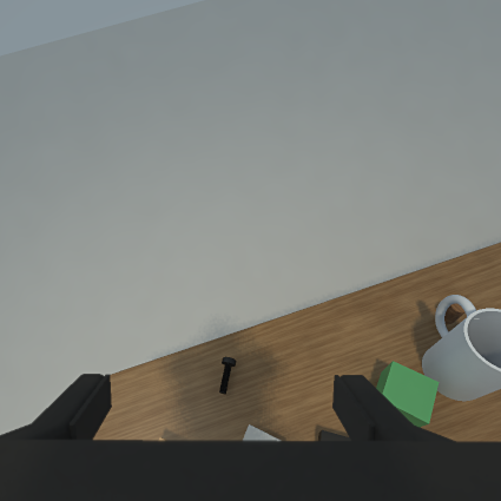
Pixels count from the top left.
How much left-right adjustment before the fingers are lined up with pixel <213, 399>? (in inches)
Left 0.4in
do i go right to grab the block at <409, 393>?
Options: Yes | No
Yes
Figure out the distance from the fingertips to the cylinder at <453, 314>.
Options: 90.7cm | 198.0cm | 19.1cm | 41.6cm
41.6cm
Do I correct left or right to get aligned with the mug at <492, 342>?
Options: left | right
right
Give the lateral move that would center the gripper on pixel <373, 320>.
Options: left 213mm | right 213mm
right 213mm
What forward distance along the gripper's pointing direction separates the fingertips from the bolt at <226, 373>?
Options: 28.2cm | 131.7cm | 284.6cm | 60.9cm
28.2cm
